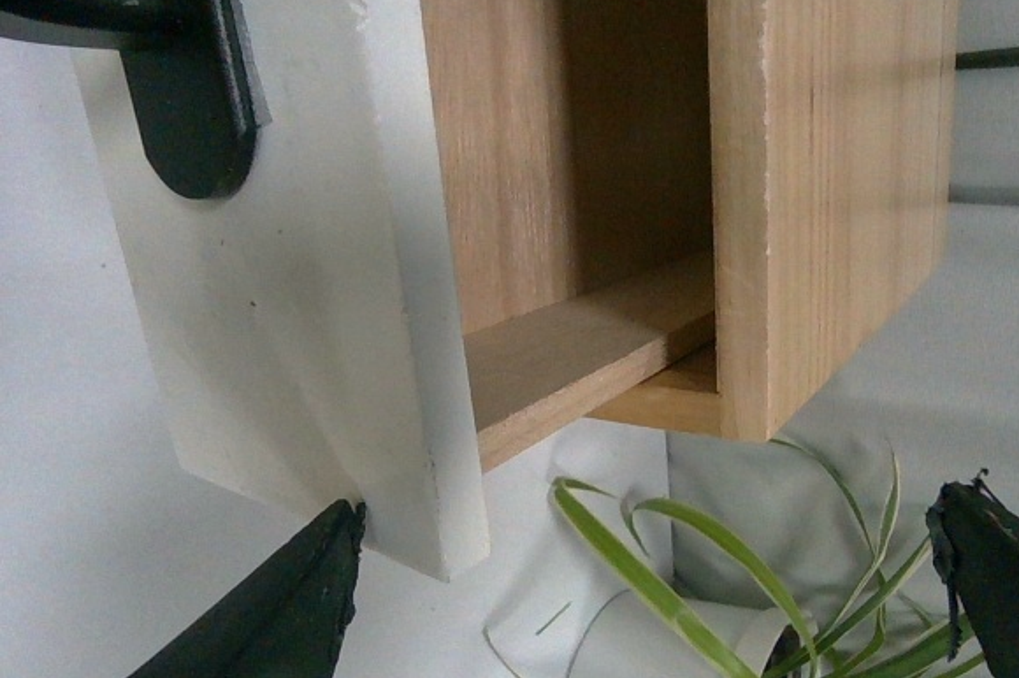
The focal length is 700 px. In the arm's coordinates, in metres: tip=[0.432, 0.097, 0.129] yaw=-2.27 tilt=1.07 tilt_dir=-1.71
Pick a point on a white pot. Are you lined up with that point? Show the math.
White pot: at (635, 677)
Spot straight below the gripper: (18, 397)
Offset right in the image: about 0.301 m
Offset up in the image: about -0.198 m
Image right, in the arm's axes = (cos(yaw), sin(yaw)) = (cos(-2.27), sin(-2.27)) = (-0.644, -0.765)
Image up, in the arm's axes = (-sin(yaw), cos(yaw)) = (0.765, -0.644)
Move = offset right * image right + offset up * image up = 0.301 * (-0.644, -0.765) + (-0.198) * (0.765, -0.644) = (-0.345, -0.103) m
Target = tip + move = (0.432, 0.097) + (-0.345, -0.103) = (0.087, -0.006) m
Length of the move = sqrt((-0.345)^2 + (-0.103)^2) = 0.360 m
Lined up (within 0.02 m)? 0.360 >= 0.02, so no
